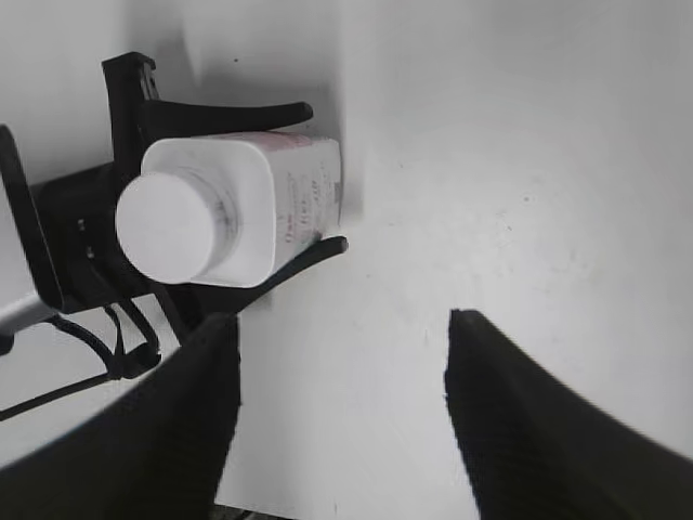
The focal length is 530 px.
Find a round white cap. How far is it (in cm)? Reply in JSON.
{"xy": [174, 228], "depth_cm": 17.6}
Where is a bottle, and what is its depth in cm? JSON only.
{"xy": [220, 210], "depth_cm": 17.3}
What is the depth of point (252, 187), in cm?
18.8
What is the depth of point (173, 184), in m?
0.17
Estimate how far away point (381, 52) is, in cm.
26.7
